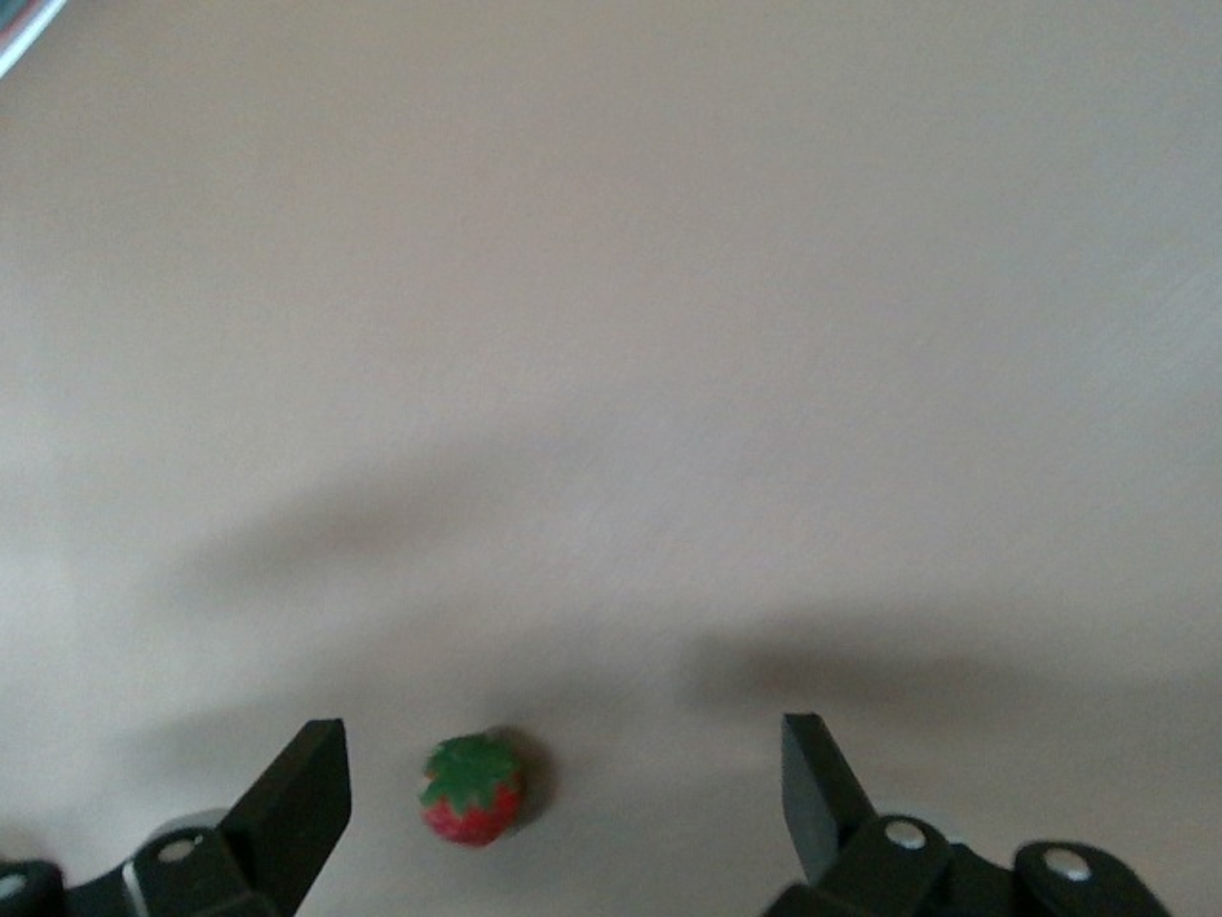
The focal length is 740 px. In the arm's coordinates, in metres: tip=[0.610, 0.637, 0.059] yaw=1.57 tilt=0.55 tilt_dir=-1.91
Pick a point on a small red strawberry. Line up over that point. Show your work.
Small red strawberry: pixel (472, 791)
Spot straight below the gripper: (676, 676)
Offset right in the picture ≈ -0.064 m
Offset up in the picture ≈ -0.039 m
Picture right, in the arm's axes = (cos(yaw), sin(yaw)) = (cos(1.57), sin(1.57)) = (0.001, 1.000)
Picture up, in the arm's axes = (-sin(yaw), cos(yaw)) = (-1.000, 0.001)
Move = offset right × picture right + offset up × picture up = -0.064 × (0.001, 1.000) + (-0.039) × (-1.000, 0.001) = (0.039, -0.064) m
Target = tip + move = (0.610, 0.637) + (0.039, -0.064) = (0.649, 0.573) m
Distance to move = √(0.039² + (-0.064)²) = 0.075 m
Already lined up (within 0.02 m)? 0.075 ≥ 0.02, so no
